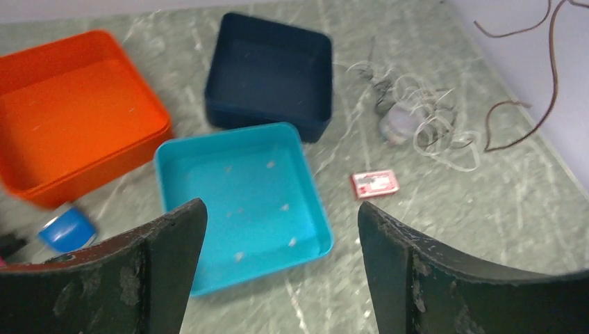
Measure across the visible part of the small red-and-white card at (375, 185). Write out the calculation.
True span ≈ 3.7 cm
Edge pixels: (373, 171), (377, 196)
Apparent span = √((377 − 373)² + (196 − 171)²) = 25 px
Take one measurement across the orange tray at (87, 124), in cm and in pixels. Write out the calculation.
True span ≈ 20.1 cm
Edge pixels: (54, 42), (96, 188)
Apparent span = √((96 − 54)² + (188 − 42)²) = 152 px
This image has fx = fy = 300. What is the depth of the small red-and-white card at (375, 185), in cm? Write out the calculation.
Depth = focal length × true span / apparent span = 300 × 3.7 / 25 = 44.4 cm
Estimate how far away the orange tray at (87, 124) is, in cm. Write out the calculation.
Depth = focal length × true span / apparent span = 300 × 20.1 / 152 = 39.7 cm
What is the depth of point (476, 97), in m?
0.612
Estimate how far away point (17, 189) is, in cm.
32.6
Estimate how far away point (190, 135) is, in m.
0.436
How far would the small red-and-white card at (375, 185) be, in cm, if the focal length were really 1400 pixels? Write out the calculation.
Depth = focal length × true span / apparent span = 1400 × 3.7 / 25 = 207.2 cm
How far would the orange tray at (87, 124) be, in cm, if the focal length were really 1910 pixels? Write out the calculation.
Depth = focal length × true span / apparent span = 1910 × 20.1 / 152 = 252.6 cm
